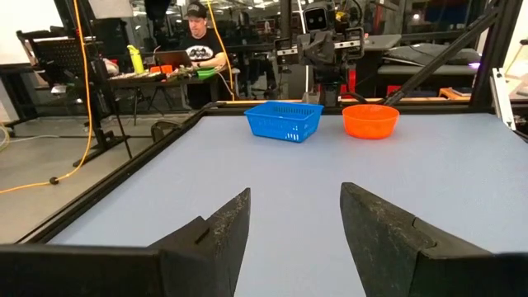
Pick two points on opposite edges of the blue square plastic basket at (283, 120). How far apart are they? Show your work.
Real span ≈ 16.0 cm
Edges: (248, 119), (318, 124)
Apparent span = √((318 − 248)² + (124 − 119)²) = 70 px
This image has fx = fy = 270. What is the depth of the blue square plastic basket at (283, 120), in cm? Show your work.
Depth = focal length × real span / apparent span = 270 × 16.0 / 70 = 61.7 cm
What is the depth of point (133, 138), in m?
2.92
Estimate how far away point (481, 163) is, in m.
0.44
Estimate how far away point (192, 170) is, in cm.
48.9
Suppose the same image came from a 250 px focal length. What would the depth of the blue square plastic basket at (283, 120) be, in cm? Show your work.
Depth = focal length × real span / apparent span = 250 × 16.0 / 70 = 57.1 cm
